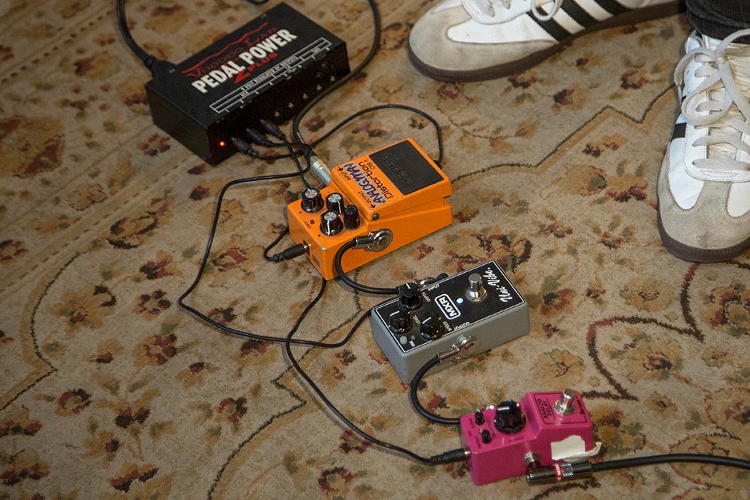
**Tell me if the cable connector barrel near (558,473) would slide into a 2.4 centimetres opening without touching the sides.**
Yes.

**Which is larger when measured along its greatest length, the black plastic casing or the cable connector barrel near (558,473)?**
black plastic casing

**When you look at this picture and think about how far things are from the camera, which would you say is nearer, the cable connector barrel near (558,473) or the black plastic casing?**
cable connector barrel

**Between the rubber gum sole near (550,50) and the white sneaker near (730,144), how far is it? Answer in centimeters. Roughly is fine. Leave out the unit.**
21

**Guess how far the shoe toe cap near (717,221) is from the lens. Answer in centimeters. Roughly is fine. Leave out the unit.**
92

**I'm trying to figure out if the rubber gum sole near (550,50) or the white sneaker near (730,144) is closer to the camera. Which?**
white sneaker

